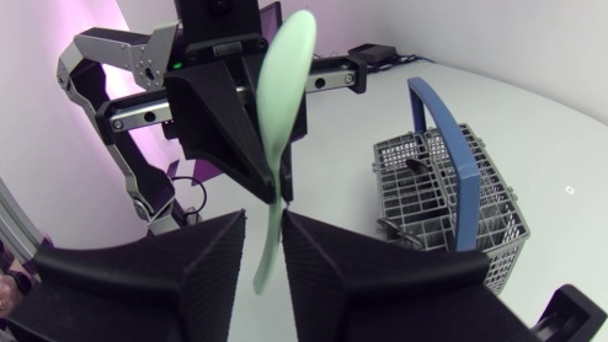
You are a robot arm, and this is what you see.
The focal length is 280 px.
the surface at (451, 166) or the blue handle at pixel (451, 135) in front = blue handle at pixel (451, 135)
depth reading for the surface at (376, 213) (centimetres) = 45
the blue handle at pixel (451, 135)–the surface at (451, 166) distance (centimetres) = 13
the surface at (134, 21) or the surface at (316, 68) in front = surface at (316, 68)
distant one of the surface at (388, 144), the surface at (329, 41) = surface at (329, 41)
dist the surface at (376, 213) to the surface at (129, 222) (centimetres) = 185
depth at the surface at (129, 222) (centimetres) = 169
